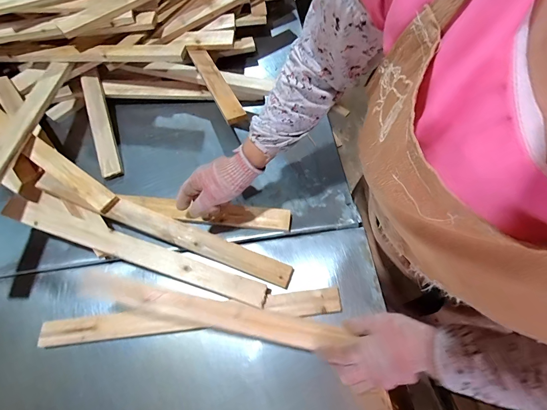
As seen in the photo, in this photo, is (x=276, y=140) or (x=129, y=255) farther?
(x=129, y=255)

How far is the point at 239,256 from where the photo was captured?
524 millimetres

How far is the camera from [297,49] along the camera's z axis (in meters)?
0.388

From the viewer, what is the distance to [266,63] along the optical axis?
772 millimetres

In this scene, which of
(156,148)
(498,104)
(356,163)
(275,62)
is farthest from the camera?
(356,163)

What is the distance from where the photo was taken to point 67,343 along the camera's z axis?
48.8cm

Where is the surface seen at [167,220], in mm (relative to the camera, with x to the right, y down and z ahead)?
(-193, 28, 544)

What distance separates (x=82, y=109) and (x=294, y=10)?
24.41 inches

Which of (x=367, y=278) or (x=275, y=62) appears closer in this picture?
(x=367, y=278)

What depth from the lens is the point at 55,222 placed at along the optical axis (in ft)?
1.685

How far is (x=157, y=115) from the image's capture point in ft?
2.321

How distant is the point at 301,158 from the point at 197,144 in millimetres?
236

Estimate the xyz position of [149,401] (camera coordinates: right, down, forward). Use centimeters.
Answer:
(-18.9, 29.9, 45.3)

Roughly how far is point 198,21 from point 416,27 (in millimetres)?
678

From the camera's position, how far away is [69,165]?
53.5 centimetres

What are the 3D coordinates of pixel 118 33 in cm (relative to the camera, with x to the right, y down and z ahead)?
(-35.0, -38.7, 67.1)

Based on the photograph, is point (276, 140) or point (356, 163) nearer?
point (276, 140)

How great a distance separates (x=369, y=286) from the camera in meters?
0.531

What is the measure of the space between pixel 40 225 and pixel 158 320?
10.57 inches

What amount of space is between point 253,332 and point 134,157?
0.453 m

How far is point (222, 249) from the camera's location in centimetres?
52.7

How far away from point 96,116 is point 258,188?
0.405 metres

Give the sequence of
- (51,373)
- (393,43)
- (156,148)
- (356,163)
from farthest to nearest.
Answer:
(356,163) > (156,148) > (51,373) > (393,43)
